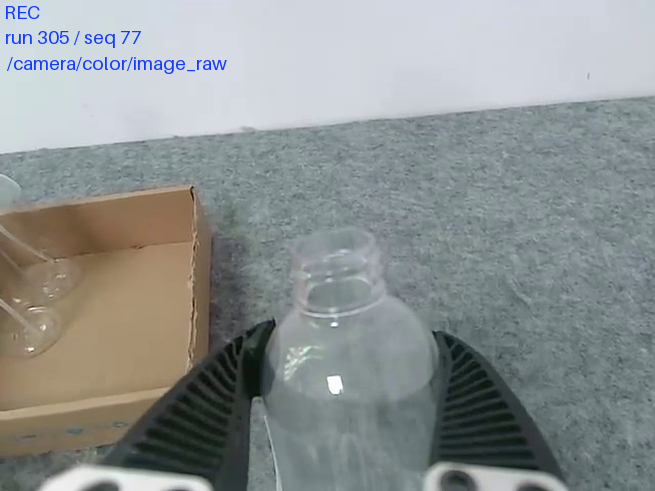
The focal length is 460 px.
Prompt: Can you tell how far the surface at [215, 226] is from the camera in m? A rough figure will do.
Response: Its depth is about 0.38 meters.

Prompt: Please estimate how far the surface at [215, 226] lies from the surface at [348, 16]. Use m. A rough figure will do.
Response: Close to 0.21 meters.

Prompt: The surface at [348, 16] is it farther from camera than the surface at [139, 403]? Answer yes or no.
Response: yes

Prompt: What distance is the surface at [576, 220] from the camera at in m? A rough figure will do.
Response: Estimated at 0.38 meters.

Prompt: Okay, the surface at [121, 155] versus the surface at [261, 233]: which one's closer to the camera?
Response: The surface at [261, 233] is the nearer one.

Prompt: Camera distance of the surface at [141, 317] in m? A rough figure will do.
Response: 0.32 meters, roughly.

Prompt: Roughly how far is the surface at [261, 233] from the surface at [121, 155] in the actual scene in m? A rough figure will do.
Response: ~0.18 meters

